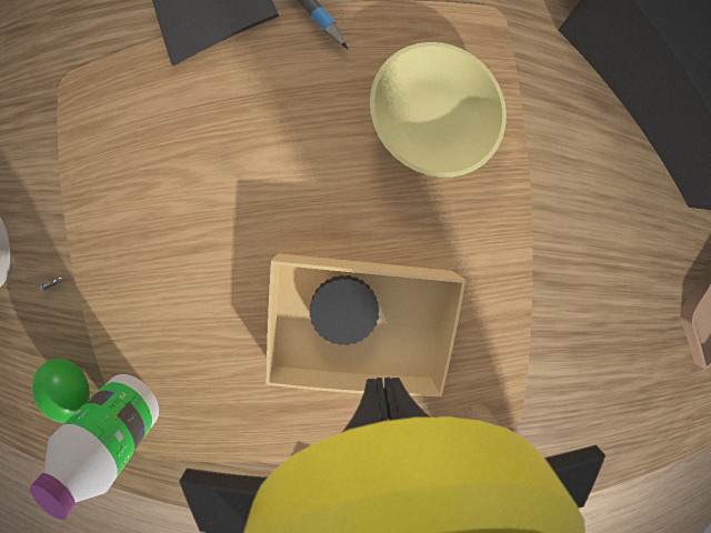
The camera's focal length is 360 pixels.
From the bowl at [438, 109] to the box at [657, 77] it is 7.1 inches.
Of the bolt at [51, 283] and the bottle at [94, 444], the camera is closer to the bottle.
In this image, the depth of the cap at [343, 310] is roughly 9.4 inches.
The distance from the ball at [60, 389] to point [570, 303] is 16.9 inches.
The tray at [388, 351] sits 10.2 inches from the camera.
